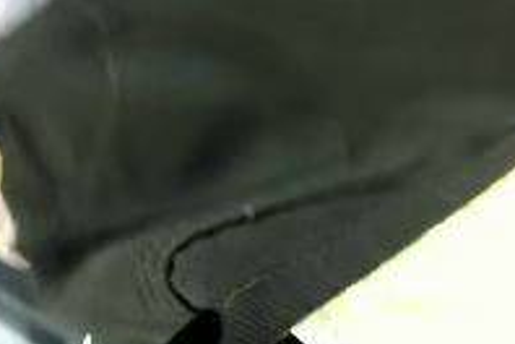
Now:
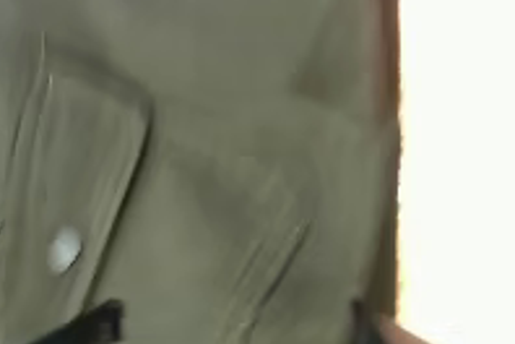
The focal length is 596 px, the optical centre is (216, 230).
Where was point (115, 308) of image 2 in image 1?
on the gripper
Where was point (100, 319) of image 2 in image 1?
on the gripper
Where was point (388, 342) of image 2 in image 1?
on the gripper
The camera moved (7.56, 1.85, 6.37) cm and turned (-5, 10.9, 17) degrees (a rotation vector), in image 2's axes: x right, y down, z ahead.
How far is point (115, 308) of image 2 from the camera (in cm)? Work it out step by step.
In image 1: it moves with the camera, so can't triangulate
Depth by eye ≈ 18.4 cm
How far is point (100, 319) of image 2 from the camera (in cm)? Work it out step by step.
In image 1: it moves with the camera, so can't triangulate
Depth by eye ≈ 17.4 cm
